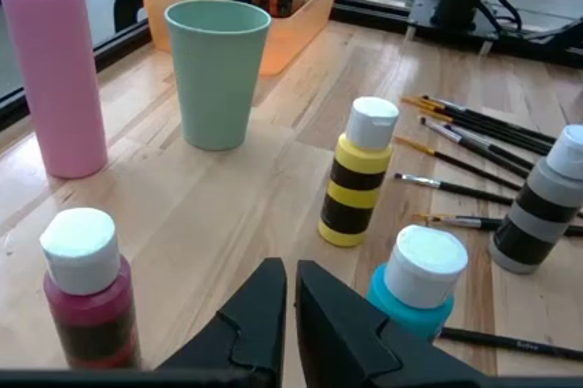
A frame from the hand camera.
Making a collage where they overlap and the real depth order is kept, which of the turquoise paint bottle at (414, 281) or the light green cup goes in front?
the turquoise paint bottle
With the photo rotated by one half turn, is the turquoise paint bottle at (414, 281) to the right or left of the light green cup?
left
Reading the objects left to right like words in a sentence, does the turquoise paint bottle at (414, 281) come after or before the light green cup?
after
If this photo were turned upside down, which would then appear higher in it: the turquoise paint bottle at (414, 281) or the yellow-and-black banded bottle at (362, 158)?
the turquoise paint bottle
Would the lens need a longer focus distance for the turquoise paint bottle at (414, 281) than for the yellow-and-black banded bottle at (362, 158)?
no
